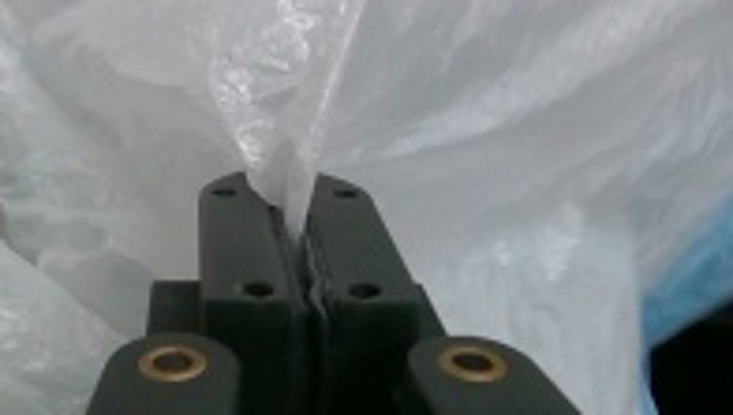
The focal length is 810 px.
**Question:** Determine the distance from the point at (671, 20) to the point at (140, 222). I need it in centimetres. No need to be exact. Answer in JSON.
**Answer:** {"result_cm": 11}

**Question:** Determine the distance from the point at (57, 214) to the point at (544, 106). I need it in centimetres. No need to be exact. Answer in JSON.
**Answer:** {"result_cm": 9}

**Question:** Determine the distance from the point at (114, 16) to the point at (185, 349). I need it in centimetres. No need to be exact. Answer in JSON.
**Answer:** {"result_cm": 10}

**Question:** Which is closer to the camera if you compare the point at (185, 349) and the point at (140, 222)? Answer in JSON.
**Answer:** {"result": "point at (185, 349)"}

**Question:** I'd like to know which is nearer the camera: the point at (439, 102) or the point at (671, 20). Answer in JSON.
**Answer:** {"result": "point at (439, 102)"}

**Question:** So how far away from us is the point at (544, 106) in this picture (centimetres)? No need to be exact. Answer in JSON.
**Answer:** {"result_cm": 16}

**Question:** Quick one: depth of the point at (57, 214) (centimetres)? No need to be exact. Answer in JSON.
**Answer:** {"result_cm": 15}

